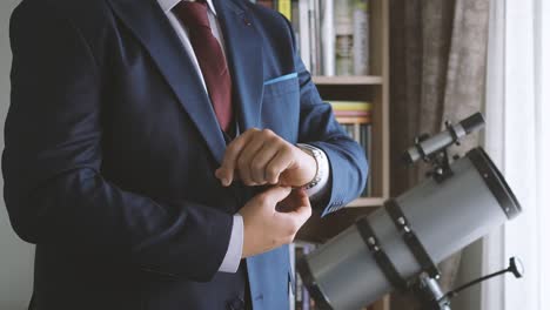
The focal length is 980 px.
- the shirt cuff at column 234, row 247 depth (from camera): 1.54m
- real distance the wristwatch at column 317, row 161 to the shirt cuff at column 234, row 247: 0.21m
- camera depth of the wristwatch: 1.63m
